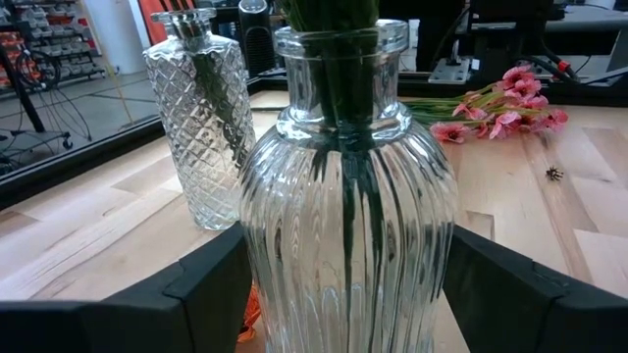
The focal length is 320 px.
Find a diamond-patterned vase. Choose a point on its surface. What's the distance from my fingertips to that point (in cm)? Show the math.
Where the fingertips would meet: pixel (346, 234), depth ≈ 11.0 cm
Diamond-patterned vase: pixel (194, 64), depth ≈ 16.8 cm
Ahead = object depth - fingertip depth = 16.8 - 11.0 = 5.8 cm
Right of the fingertips ≈ -7.5 cm
Down from the fingertips ≈ -8.0 cm
Distance = √(ahead² + right² + down²) = √(5.8² + (-7.5)² + (-8.0)²) = 12.4 cm
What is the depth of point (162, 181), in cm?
27.9
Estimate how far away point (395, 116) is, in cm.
7.7
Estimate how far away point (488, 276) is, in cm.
7.7
